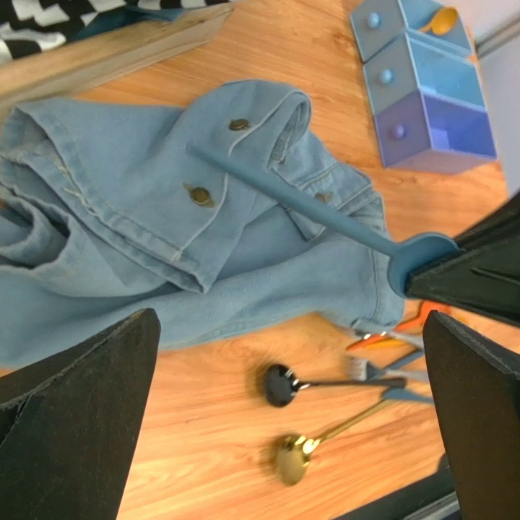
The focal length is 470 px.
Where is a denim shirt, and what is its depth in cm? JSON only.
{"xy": [22, 261], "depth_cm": 28.4}
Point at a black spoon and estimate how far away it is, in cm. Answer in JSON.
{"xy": [282, 383], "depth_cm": 41.4}
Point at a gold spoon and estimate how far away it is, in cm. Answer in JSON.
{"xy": [295, 450], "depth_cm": 40.7}
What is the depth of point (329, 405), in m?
0.471
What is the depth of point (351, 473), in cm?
46.8
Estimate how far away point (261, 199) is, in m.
0.442
